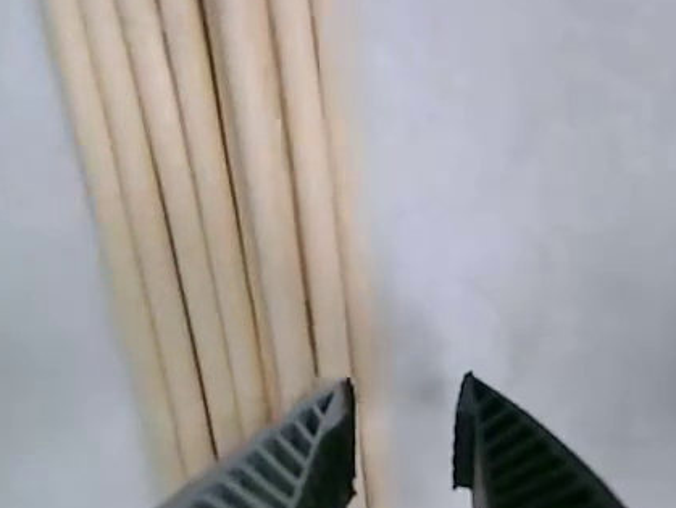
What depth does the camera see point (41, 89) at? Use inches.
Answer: About 5.2 inches from the camera.
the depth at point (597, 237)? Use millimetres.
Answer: Looks like 130 millimetres.
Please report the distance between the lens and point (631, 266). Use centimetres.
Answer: About 13.1 centimetres.
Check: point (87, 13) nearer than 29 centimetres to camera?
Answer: Yes.
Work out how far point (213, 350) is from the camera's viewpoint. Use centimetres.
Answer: Point (213, 350) sits about 14.9 centimetres away.
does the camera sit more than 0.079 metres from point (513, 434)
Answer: Yes.
